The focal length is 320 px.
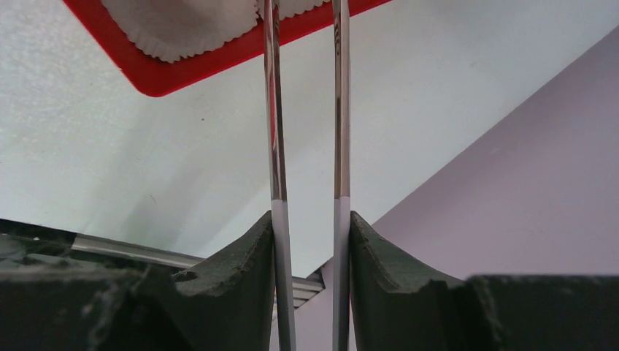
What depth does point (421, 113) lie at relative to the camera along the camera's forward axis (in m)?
0.334

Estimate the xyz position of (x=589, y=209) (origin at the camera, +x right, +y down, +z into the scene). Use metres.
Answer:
(0.282, 0.034, 0.316)

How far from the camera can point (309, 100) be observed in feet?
0.943

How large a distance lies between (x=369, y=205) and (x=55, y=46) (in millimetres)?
353

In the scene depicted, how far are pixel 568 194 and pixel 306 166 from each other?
283 millimetres

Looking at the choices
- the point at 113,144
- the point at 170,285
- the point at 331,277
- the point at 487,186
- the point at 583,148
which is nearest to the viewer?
the point at 170,285

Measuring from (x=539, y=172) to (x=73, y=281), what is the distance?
0.436 m

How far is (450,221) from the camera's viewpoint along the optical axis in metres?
0.421

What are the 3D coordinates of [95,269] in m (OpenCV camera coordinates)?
(-0.250, 0.108, 0.358)

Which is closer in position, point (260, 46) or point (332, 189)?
point (260, 46)

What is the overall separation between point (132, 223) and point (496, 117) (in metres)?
0.429

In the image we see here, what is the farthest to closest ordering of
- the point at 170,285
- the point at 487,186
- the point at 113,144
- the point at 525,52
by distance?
the point at 487,186, the point at 525,52, the point at 113,144, the point at 170,285

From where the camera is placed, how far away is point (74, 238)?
1.086 feet

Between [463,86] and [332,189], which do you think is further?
[332,189]

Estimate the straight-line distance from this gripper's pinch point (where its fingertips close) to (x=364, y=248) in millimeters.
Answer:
58

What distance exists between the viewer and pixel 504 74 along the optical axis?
12.81 inches

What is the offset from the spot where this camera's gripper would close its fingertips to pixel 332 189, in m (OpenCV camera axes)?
(0.025, -0.002, 0.232)

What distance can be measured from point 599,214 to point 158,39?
0.422m

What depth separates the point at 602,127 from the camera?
0.329m

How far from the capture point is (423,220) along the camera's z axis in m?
0.452

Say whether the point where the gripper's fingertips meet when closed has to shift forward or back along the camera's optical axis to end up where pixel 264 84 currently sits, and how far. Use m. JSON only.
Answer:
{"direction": "forward", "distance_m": 0.114}

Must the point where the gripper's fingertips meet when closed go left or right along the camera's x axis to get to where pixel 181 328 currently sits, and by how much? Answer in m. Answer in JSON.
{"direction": "left", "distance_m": 0.020}

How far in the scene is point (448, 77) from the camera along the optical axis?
0.309m

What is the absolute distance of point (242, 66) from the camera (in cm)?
25.0

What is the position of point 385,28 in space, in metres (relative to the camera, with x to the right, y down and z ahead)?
(0.060, -0.121, 0.257)

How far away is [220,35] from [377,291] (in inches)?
7.79
